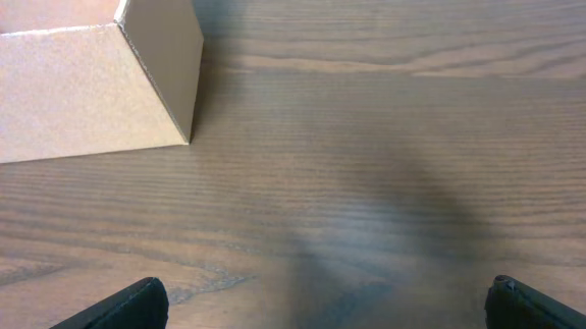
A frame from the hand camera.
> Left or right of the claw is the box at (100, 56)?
Confirmed: left.
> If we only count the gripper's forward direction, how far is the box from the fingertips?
Approx. 11.9 centimetres.
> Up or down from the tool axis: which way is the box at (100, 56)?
Go up.
